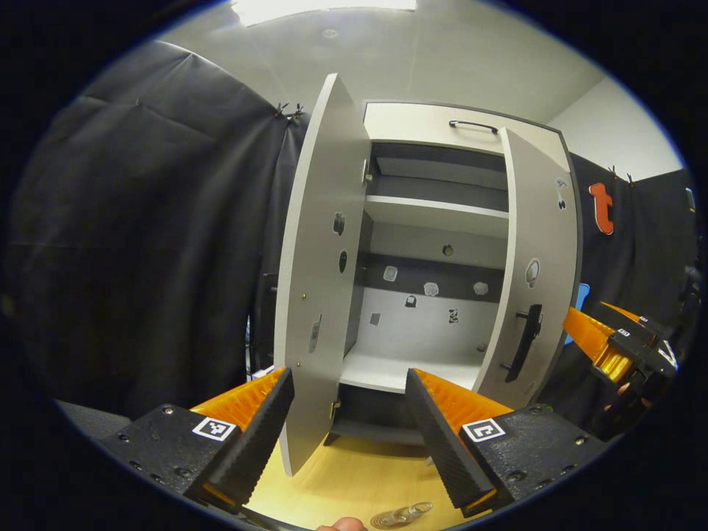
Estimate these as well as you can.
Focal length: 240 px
Determine whether the spot at pixel (403, 321) or the spot at pixel (357, 207) is closer to the camera. Tell me briefly.
Should be the spot at pixel (357, 207).

Determine whether the spot at pixel (291, 282) or the spot at pixel (393, 346) is closer to the camera. Tell me briefly.
Should be the spot at pixel (291, 282).

Determine whether the spot at pixel (522, 192) or the spot at pixel (422, 277) is closer to the camera. Tell me briefly.
Should be the spot at pixel (522, 192).

From this vantage point, how far off is the spot at pixel (189, 217)? Tell me briefly.
52 cm.

